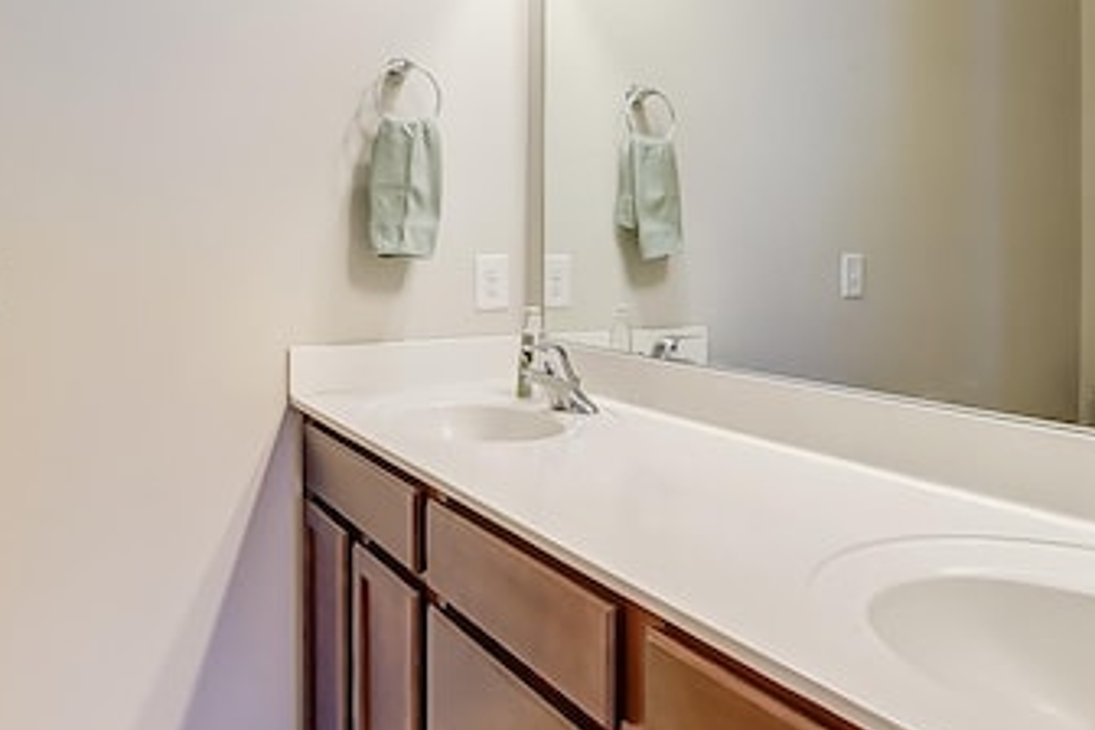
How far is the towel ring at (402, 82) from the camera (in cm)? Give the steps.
Edges: (378, 92), (443, 92)
Actual span ≈ 14.2 cm
Span in the image = 443 − 378 = 65 px
Focal length ≈ 990 px
Distance from the camera = focal length × actual span ÷ span in the image = 990 × 14.2 ÷ 65 = 216.3 cm
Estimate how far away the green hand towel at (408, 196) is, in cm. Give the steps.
Edges: (406, 116), (400, 259)
Actual span ≈ 30.3 cm
Span in the image = √((406 − 400)² + (259 − 116)²) = 143 px
Distance from the camera = focal length × actual span ÷ span in the image = 990 × 30.3 ÷ 143 = 209.8 cm
